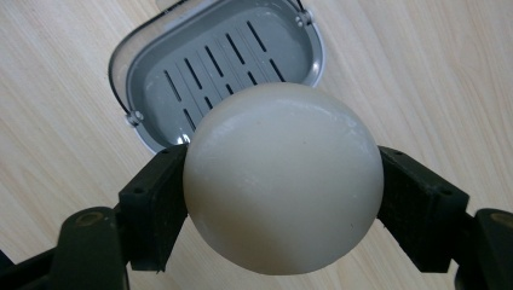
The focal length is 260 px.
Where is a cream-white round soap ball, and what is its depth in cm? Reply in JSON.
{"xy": [283, 168], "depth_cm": 7.6}
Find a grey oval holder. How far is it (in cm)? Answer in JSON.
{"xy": [214, 47], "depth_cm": 18.0}
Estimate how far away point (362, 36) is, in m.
0.207
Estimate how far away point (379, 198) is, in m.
0.083
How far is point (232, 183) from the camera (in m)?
0.078
